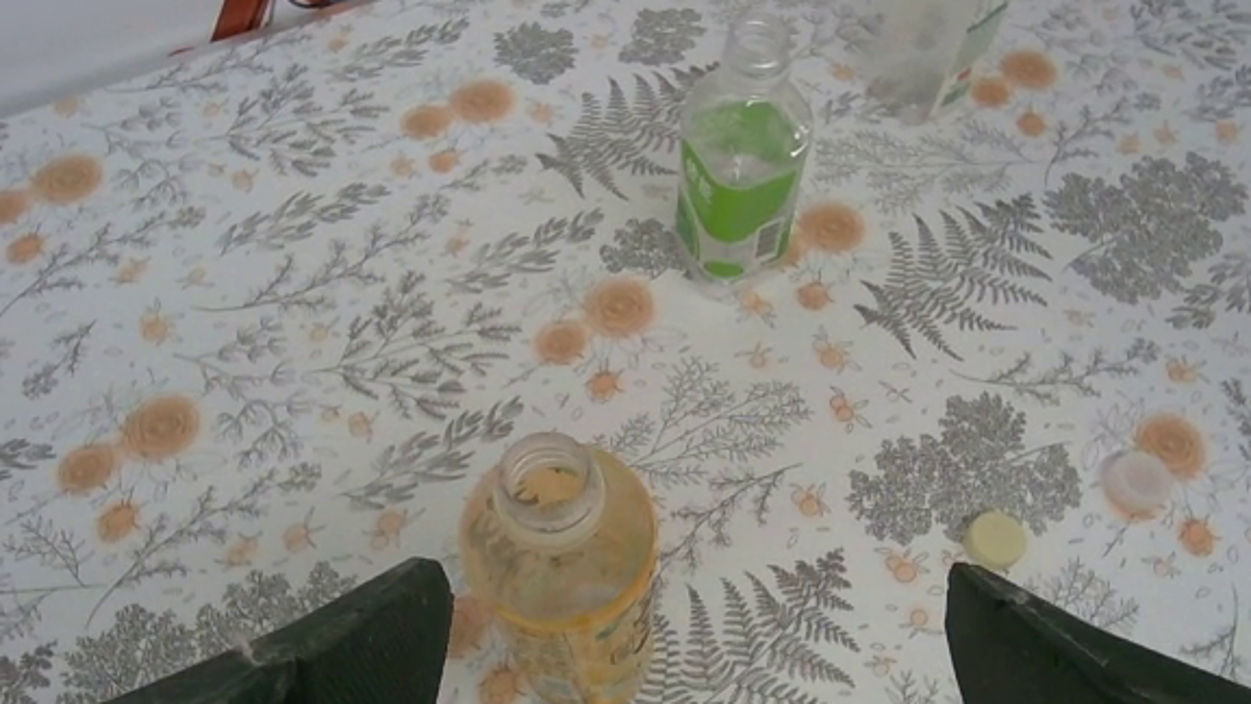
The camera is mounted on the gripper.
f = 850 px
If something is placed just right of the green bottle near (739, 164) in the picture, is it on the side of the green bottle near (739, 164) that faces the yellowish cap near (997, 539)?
yes
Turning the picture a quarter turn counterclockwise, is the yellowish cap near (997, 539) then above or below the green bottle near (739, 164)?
above
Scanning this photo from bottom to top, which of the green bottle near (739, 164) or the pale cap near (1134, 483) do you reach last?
the green bottle
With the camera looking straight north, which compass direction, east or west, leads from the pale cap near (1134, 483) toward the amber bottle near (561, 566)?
west
